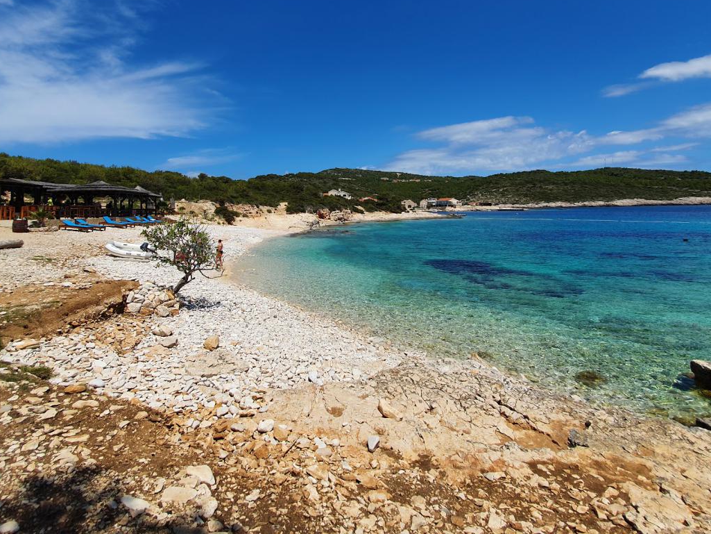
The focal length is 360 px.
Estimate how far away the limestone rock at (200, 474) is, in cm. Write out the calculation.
Edge pixels: (187, 466), (215, 483)
Actual size ≈ 40.3 cm
Size in pixels = √((215 - 187)² + (483 - 466)²) = 33 px
Depth = focal length × actual size / size in pixels = 360 × 40.3 / 33 = 439.6 cm
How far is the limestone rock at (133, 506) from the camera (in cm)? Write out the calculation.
Edge pixels: (121, 504), (150, 504)
Actual size ≈ 29.9 cm
Size in pixels = 150 - 121 = 29 px
Depth = focal length × actual size / size in pixels = 360 × 29.9 / 29 = 371.2 cm
